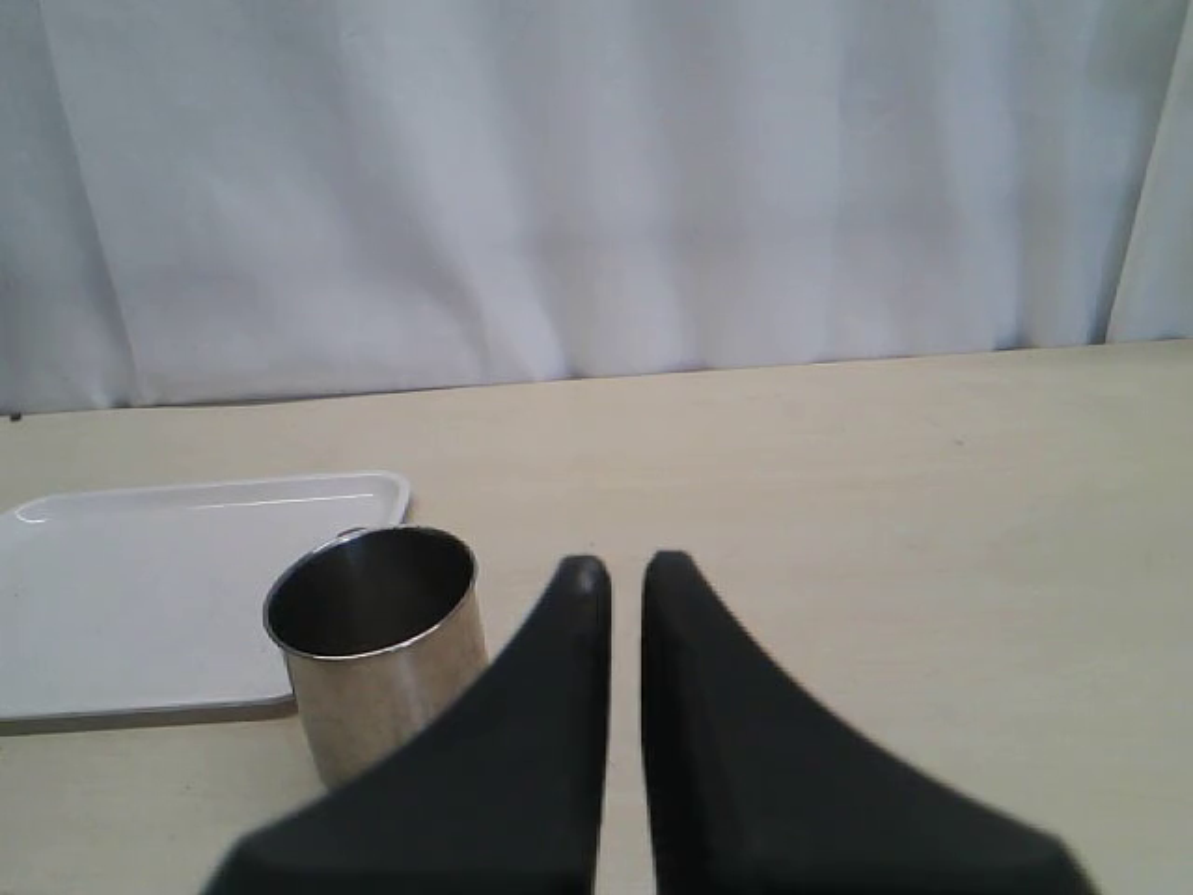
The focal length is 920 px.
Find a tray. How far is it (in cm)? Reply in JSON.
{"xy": [131, 588], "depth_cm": 51.7}
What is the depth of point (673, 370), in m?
0.72
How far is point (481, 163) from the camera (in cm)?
64.9
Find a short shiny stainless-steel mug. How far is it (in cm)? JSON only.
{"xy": [375, 616], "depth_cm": 40.9}
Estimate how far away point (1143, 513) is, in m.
0.50
